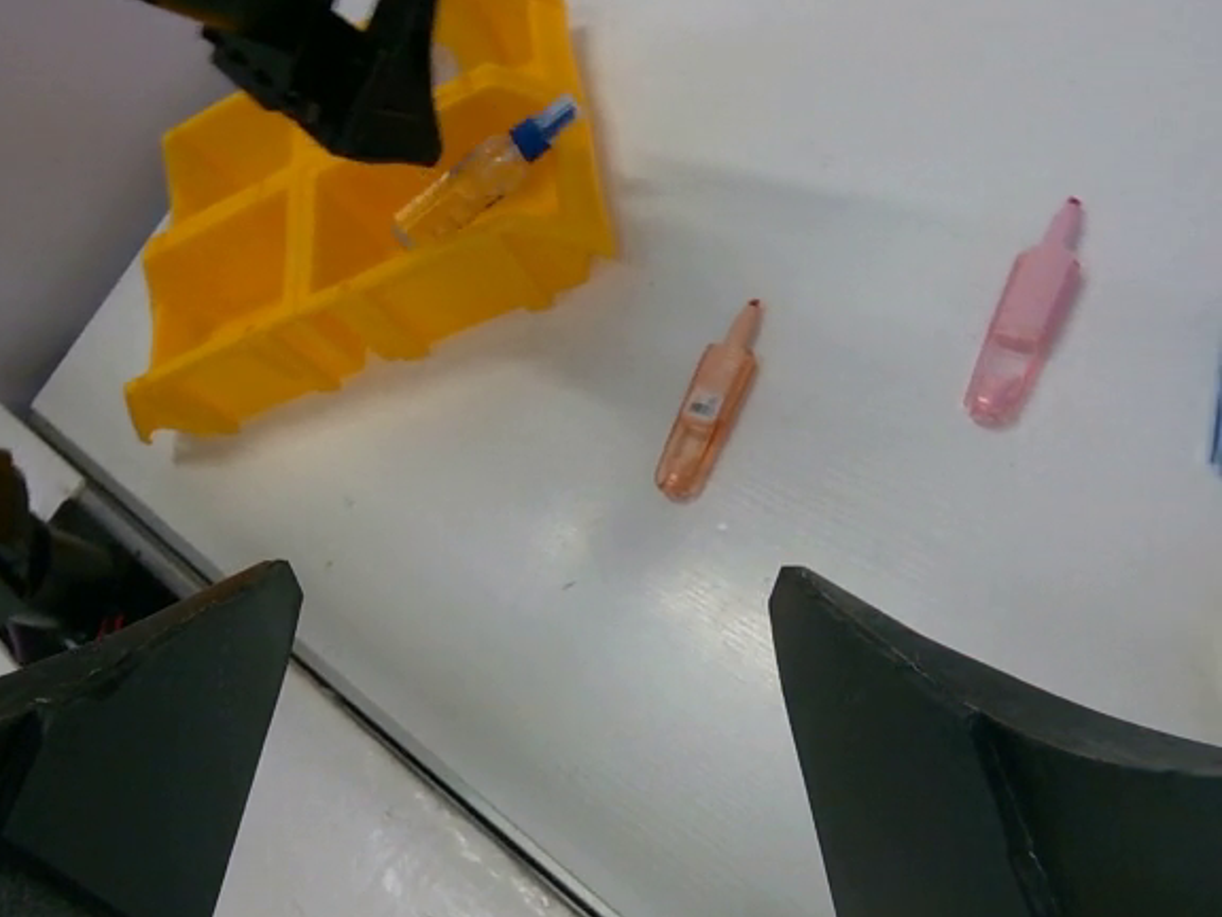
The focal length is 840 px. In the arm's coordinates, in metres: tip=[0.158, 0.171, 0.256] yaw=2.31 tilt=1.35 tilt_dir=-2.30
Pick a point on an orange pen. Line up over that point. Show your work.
Orange pen: at (724, 376)
Going straight down, the gripper lands at: (807, 757)
Error right in the picture ≈ -0.015 m
Error up in the picture ≈ 0.182 m
Picture right, in the arm's axes = (cos(yaw), sin(yaw)) = (cos(2.31), sin(2.31)) = (-0.674, 0.739)
Picture up, in the arm's axes = (-sin(yaw), cos(yaw)) = (-0.739, -0.674)
Move = error right * picture right + error up * picture up = -0.015 * (-0.674, 0.739) + 0.182 * (-0.739, -0.674) = (-0.124, -0.134) m
Target = tip + move = (0.158, 0.171) + (-0.124, -0.134) = (0.034, 0.037) m
Distance to move = sqrt((-0.124)^2 + (-0.134)^2) = 0.183 m
Lined up before the move (within 0.02 m)? 0.183 >= 0.02, so no
